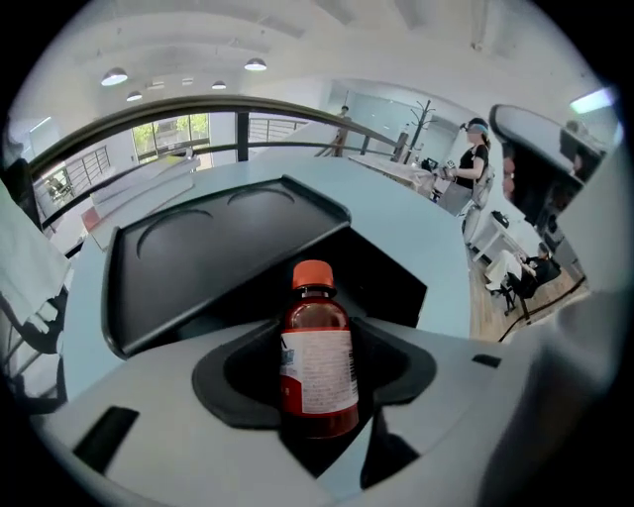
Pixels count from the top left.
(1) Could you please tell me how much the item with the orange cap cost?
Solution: Sorry, the photo can't show its price.
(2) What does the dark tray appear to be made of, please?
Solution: It appears to be black plastic.
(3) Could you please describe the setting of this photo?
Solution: It looks like a bright, white indoor space with hanging lamps, railings and desks.
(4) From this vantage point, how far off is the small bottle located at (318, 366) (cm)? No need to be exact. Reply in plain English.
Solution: I'd estimate 6 centimetres.
